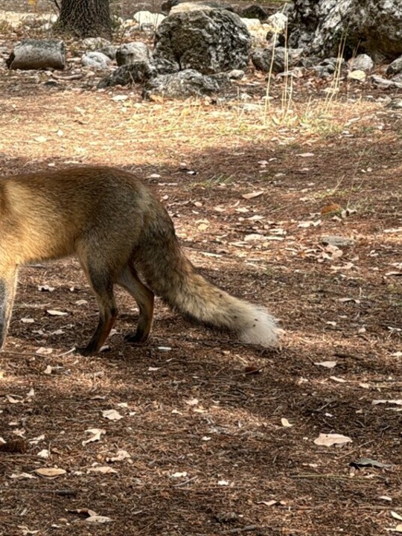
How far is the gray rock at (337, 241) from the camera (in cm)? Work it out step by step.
Edges: (319, 238), (354, 244)
Physical span ~ 33.5 cm
Apparent span = sqrt((354 - 319)**2 + (244 - 238)**2) = 36 px
Focal length ~ 950 px
Distance from the camera = focal length * physical span / apparent span = 950 * 33.5 / 36 = 884.0 cm
